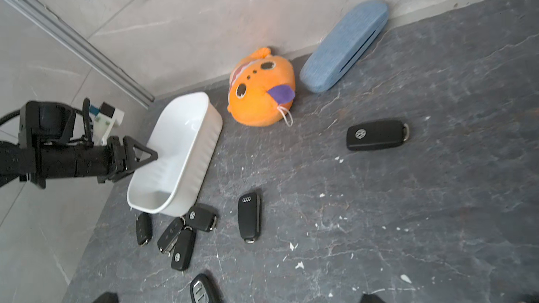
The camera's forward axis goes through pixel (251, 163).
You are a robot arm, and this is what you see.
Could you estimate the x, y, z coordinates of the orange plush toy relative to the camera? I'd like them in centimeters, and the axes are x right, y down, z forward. [2.8, -9.6, 36.5]
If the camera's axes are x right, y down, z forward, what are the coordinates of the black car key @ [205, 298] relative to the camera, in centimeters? [-5.3, 18.0, 35.4]
